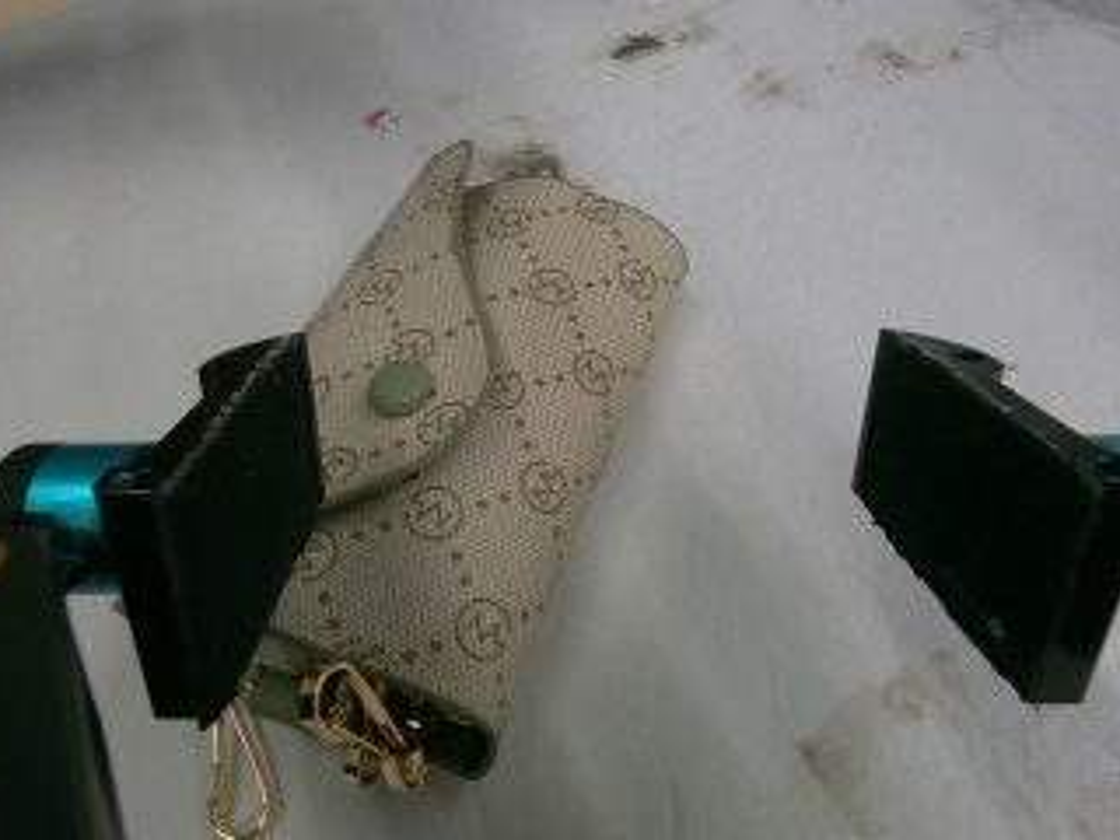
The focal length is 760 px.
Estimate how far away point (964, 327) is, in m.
0.156
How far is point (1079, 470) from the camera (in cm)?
6.7
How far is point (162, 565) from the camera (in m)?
0.072
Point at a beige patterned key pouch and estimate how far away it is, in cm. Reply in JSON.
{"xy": [484, 323], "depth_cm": 12.9}
